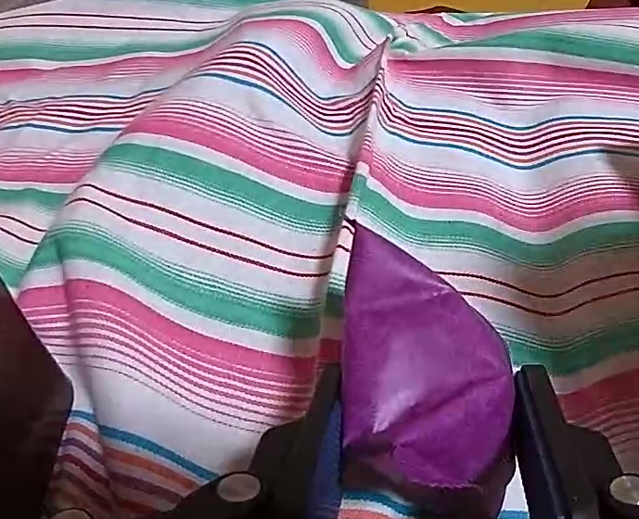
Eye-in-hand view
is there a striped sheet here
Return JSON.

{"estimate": true}

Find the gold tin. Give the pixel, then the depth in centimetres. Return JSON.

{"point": null, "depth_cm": null}

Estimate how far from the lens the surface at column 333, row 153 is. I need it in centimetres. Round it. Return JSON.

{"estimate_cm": 21}

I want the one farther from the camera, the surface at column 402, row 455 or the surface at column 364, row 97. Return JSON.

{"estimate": "surface at column 364, row 97"}

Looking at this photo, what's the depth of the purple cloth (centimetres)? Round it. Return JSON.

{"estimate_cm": 10}

